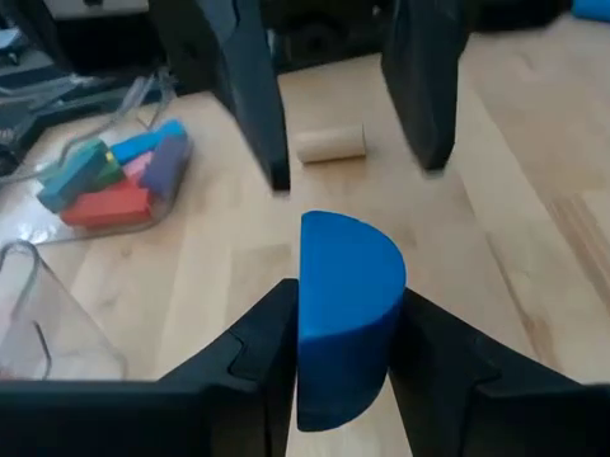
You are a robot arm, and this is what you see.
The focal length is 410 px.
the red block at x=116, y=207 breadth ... 3.1 cm
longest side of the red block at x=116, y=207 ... 7.8 cm
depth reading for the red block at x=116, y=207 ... 35.9 cm
